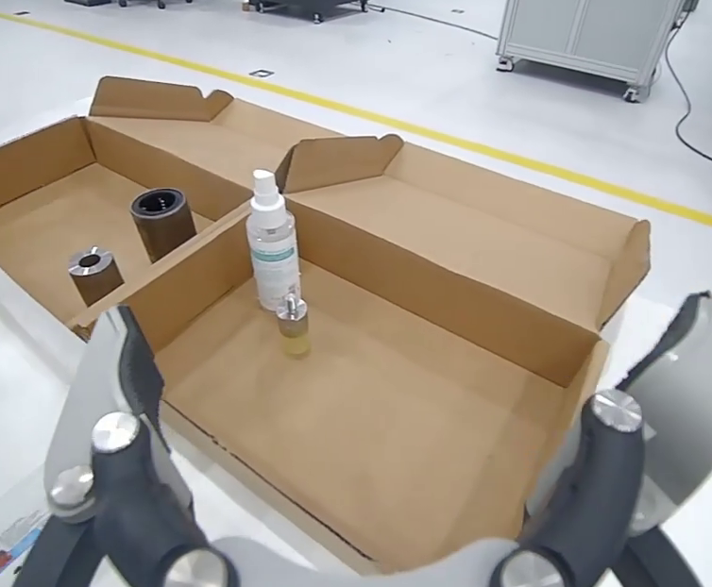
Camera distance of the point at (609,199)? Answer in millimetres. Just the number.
1736
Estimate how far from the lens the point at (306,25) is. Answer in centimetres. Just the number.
353.7
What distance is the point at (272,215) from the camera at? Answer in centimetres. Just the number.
36.3
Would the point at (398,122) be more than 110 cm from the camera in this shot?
yes
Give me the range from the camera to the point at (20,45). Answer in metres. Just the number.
2.963
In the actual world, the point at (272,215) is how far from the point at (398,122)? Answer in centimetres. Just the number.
198.2
